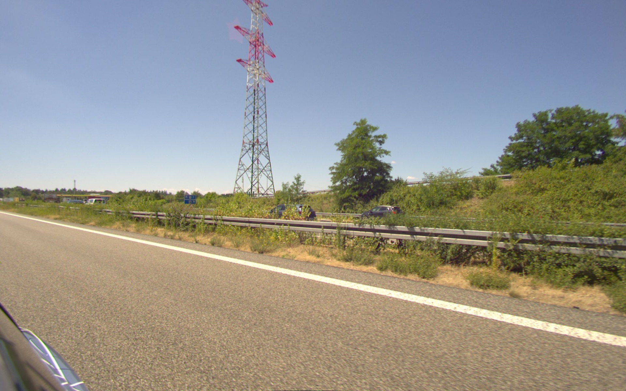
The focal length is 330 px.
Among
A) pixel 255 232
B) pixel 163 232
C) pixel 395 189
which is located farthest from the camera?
pixel 395 189

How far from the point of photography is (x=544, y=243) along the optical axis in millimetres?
5875

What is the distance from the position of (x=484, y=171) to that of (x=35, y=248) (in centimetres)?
5108

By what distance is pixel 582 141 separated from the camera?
3773 centimetres

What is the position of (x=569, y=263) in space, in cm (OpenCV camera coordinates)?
(449, 116, 558)

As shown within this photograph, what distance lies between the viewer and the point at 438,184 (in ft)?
110

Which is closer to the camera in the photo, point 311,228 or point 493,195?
point 311,228

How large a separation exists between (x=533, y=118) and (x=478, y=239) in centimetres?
4156

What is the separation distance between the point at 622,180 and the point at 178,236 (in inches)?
1248

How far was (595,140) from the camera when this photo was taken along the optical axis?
117ft

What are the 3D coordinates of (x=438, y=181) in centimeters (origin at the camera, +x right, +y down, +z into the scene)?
(1467, -143, 3665)

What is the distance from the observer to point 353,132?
41993 mm

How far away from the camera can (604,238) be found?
17.3 ft

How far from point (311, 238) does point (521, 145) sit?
40744 mm

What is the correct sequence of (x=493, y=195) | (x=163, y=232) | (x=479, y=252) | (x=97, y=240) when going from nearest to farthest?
(x=479, y=252)
(x=97, y=240)
(x=163, y=232)
(x=493, y=195)

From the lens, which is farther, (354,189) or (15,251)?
(354,189)

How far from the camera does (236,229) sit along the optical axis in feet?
38.2

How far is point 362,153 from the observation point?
129 feet

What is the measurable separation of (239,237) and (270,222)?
1115 mm

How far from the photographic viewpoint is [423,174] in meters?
33.7

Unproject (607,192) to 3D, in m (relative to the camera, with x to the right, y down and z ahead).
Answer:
(22.49, -0.11, 24.40)

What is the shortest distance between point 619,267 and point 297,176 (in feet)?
152

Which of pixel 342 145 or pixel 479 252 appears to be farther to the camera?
pixel 342 145
